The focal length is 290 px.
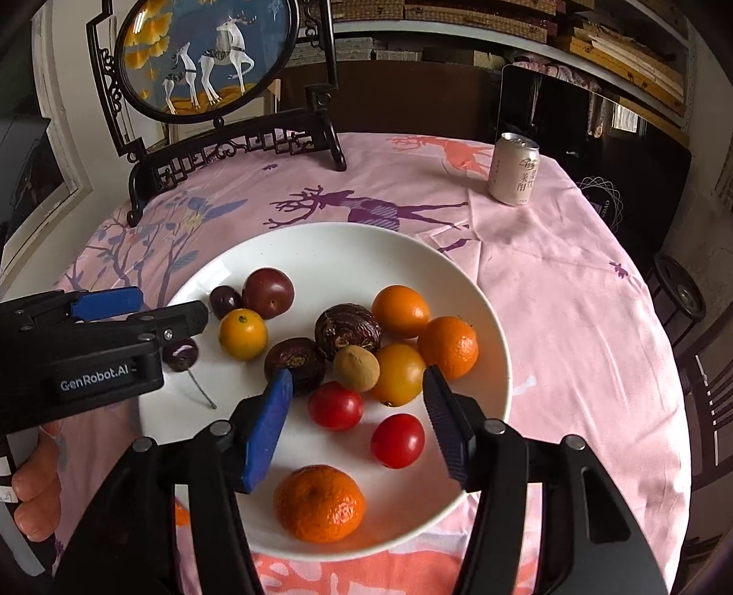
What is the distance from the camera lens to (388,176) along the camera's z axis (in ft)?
1.284

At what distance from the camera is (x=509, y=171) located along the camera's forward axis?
0.311m

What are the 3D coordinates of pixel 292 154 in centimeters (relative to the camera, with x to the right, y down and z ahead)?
(-12.8, -25.0, 45.1)

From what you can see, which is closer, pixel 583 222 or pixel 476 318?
pixel 476 318

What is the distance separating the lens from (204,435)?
0.068 m

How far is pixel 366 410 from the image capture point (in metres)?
0.175

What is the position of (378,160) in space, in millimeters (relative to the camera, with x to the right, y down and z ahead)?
(20, -223, 433)

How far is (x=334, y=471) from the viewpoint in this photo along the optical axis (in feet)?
0.408

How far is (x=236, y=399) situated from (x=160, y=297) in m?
0.162

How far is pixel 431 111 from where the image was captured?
0.872 meters

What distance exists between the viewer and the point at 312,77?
2.897 feet

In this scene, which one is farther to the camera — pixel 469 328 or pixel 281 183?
pixel 281 183

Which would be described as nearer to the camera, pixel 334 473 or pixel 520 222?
pixel 334 473

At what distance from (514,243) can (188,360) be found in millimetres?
312

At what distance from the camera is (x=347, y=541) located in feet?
0.342

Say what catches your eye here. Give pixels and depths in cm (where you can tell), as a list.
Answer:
- white plate (481, 330)
- plum (268, 293): 20.2 cm
- pink patterned cloth (575, 297): 23.0 cm
- drink can (512, 169): 30.7 cm
- brown longan (357, 368): 14.4 cm

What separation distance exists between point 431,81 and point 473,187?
745 mm
